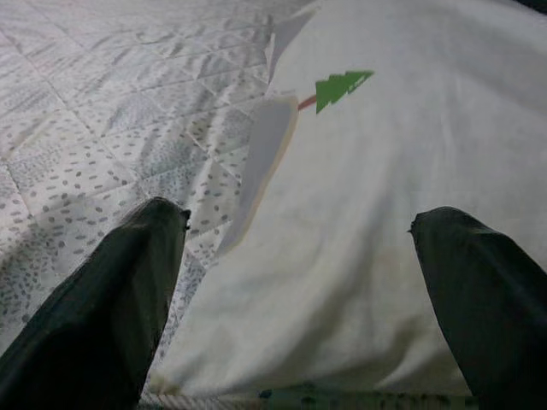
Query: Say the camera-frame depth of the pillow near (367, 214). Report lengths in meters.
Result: Approximately 0.183 m
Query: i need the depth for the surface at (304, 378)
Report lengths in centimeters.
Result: Approximately 17.4 cm
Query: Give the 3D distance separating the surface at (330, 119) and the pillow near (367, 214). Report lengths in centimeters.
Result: Approximately 8.6 cm
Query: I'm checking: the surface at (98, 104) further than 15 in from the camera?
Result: Yep
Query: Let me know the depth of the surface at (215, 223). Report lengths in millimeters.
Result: Approximately 343 mm
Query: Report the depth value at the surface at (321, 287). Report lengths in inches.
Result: Approximately 6.9 in
